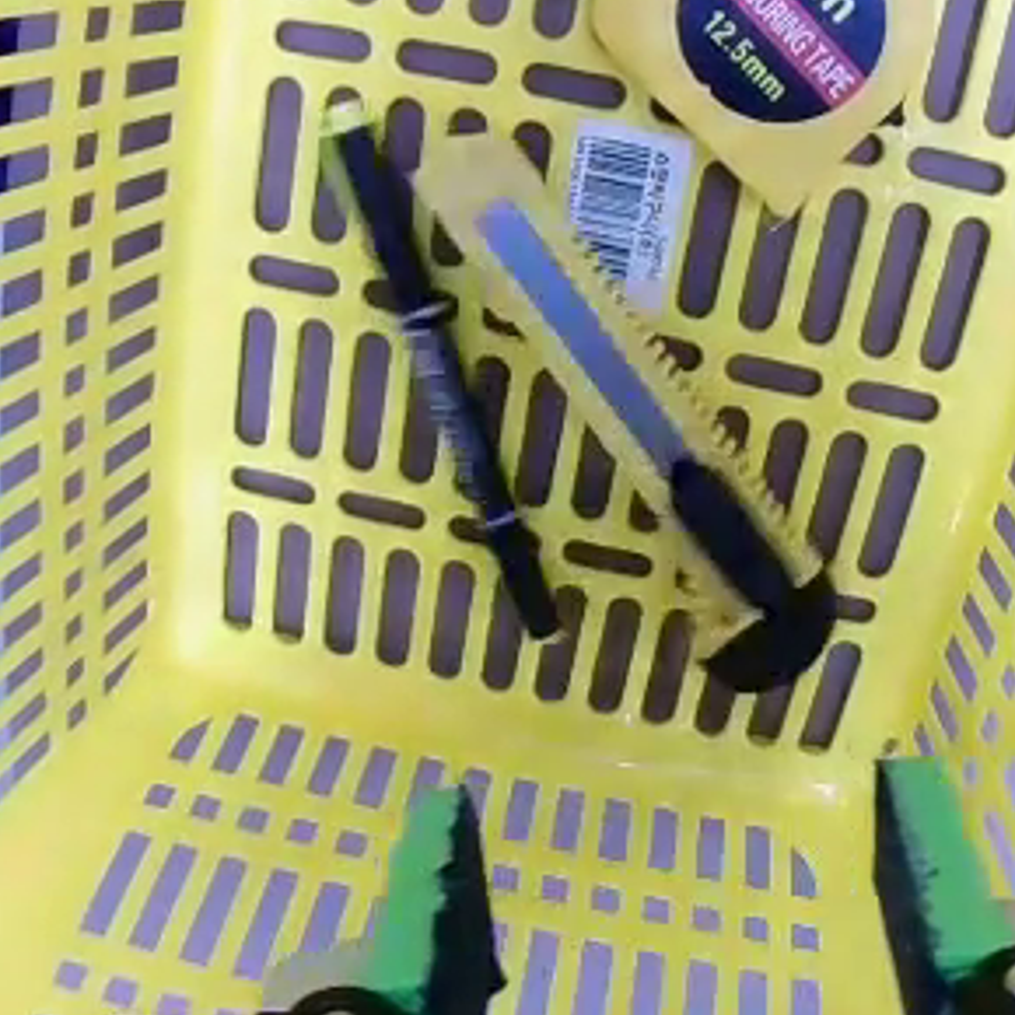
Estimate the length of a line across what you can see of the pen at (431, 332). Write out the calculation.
Physical size ≈ 13.1 cm
Edges: (345, 101), (545, 636)
Size in the image = √((545 − 345)² + (636 − 101)²) = 571 px
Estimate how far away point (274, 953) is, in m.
0.26
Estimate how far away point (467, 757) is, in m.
0.32
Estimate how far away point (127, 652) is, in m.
0.30
